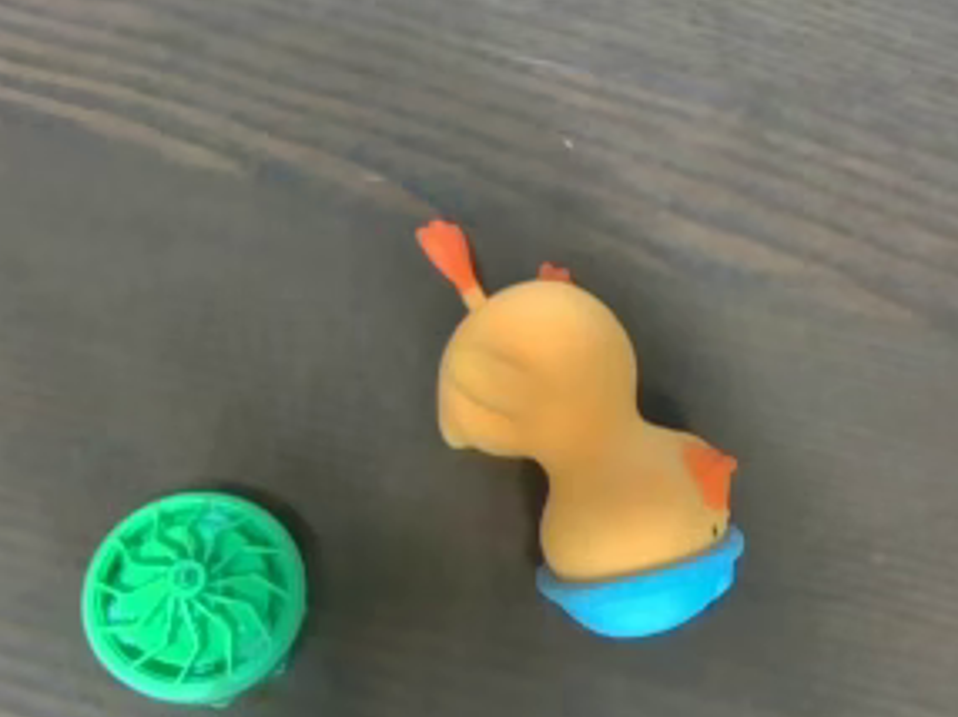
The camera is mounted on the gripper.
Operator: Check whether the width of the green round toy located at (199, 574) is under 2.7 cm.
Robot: No
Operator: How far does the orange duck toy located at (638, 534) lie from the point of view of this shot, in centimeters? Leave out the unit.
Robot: 27
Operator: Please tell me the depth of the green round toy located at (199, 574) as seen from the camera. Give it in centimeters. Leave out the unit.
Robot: 26
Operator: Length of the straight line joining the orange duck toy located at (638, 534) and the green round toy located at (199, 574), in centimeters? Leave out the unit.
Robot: 11
